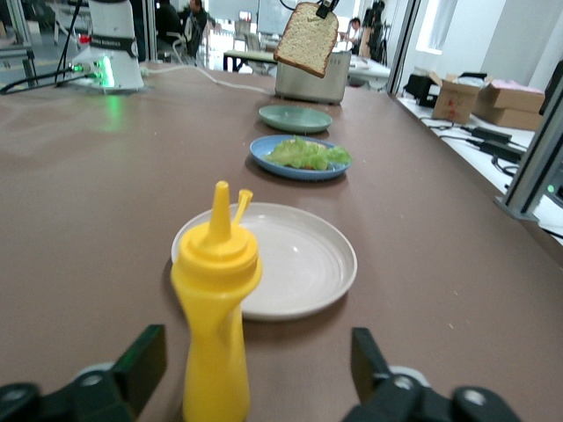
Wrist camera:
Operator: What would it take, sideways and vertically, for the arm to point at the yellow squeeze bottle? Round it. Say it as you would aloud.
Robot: left: two centimetres, up: four centimetres
